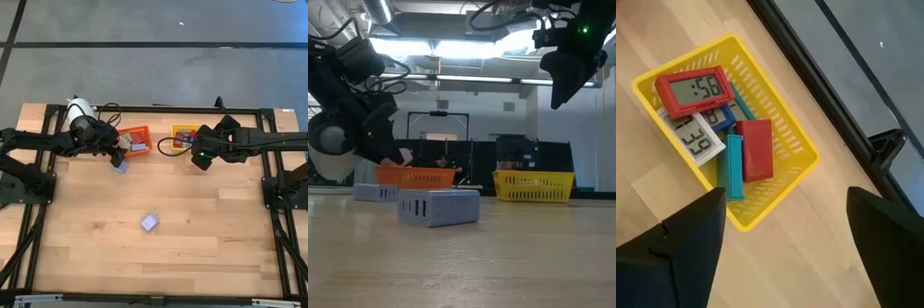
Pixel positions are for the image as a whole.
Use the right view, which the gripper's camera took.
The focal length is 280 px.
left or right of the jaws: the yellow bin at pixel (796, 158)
right
